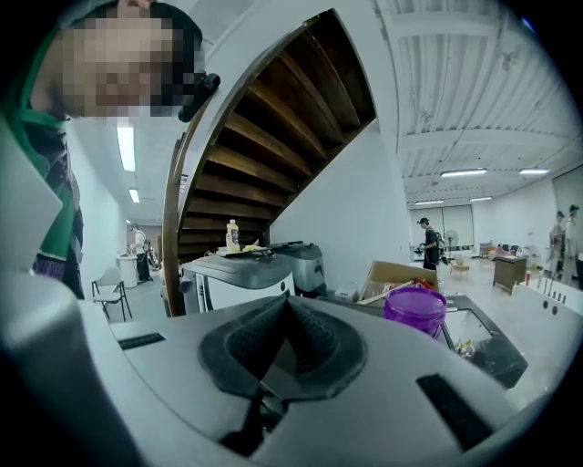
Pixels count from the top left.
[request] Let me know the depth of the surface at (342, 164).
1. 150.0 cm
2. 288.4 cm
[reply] 1
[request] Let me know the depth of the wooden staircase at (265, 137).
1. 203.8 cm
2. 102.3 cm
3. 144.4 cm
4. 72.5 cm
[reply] 2
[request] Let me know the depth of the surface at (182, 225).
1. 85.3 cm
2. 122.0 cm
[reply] 2
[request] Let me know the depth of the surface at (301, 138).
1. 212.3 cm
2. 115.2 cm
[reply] 2
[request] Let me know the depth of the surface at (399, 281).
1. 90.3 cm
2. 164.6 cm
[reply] 1
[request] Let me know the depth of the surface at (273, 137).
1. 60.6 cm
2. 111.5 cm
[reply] 2
